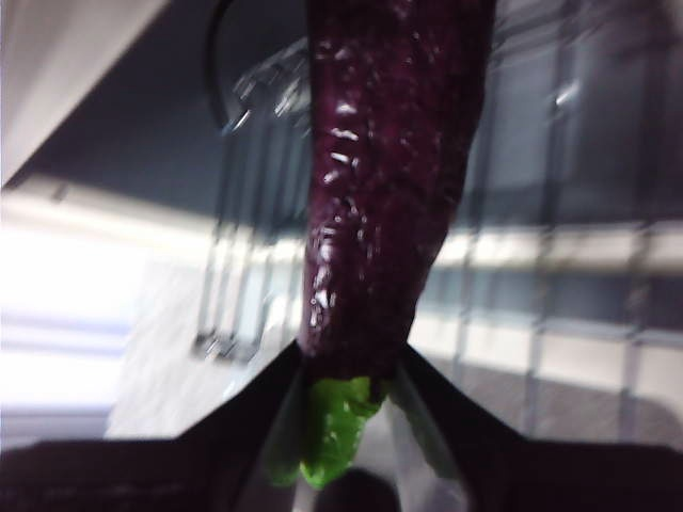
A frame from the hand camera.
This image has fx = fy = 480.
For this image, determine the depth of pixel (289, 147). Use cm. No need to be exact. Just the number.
31
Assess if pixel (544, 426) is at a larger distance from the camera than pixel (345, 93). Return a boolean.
True
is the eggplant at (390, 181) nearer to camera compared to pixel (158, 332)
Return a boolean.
True
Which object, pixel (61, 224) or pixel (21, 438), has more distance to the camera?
pixel (21, 438)
